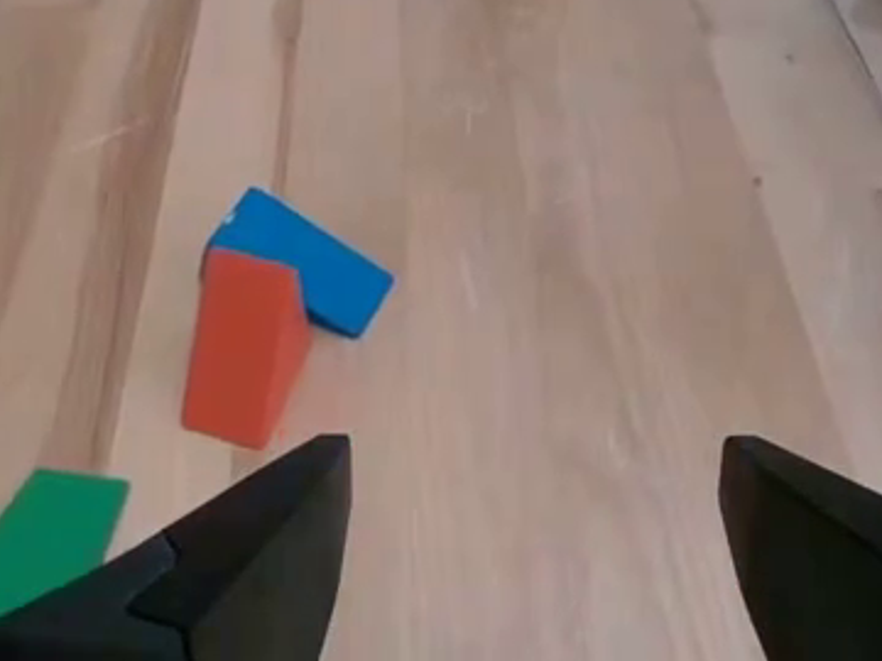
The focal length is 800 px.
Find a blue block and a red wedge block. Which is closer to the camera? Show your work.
Blue block: pixel (268, 233), depth: about 26.5 cm
Red wedge block: pixel (251, 326), depth: about 24.1 cm
Comparison: 24.1 < 26.5
Closer: red wedge block
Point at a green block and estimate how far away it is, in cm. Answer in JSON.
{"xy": [50, 534], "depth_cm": 22.4}
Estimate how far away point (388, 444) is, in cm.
24.9
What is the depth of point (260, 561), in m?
0.072
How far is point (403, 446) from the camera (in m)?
0.249
